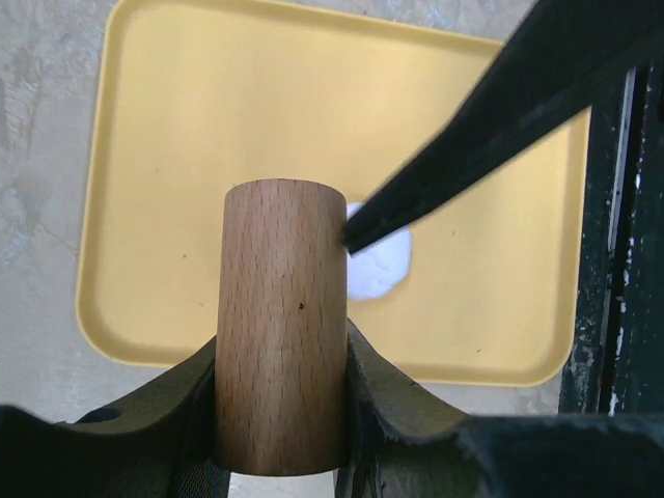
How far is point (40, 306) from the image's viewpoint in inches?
9.77

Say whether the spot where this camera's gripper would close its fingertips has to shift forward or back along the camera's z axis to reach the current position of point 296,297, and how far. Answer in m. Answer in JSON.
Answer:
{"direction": "back", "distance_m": 0.056}

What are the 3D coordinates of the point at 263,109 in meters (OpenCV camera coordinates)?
(-0.043, -0.086, 0.275)

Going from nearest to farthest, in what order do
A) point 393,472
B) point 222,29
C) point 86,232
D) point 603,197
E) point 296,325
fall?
point 393,472
point 296,325
point 86,232
point 222,29
point 603,197

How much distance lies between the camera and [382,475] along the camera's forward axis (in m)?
0.07

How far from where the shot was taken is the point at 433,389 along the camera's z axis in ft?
0.96

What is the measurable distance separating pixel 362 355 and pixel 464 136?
64 millimetres

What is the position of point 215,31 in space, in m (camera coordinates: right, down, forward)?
(-0.072, -0.133, 0.270)

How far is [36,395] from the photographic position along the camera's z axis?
0.25 m

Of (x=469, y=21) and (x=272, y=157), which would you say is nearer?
(x=272, y=157)

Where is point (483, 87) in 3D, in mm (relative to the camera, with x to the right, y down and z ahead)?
(21, -23, 64)

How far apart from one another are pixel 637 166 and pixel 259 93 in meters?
0.27

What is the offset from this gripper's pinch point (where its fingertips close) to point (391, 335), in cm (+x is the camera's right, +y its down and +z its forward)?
(5.1, 3.0, 13.9)

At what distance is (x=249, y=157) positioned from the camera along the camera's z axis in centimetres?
27.2

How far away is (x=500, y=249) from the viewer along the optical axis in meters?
0.30

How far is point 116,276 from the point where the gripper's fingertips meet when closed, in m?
0.16

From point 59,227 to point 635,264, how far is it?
37.9 cm

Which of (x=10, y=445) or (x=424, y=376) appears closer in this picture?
(x=10, y=445)

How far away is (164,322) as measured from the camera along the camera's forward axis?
261mm

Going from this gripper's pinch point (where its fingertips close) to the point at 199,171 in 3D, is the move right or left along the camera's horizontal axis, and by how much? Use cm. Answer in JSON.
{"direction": "left", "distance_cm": 6.7}

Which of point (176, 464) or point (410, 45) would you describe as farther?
point (410, 45)

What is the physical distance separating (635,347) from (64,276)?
0.38 m

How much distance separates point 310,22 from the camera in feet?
0.92

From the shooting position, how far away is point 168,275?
0.26m

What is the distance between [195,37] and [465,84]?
176 millimetres

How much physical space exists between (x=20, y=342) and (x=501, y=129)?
0.924 feet

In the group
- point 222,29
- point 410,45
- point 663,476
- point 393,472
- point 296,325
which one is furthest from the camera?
point 410,45
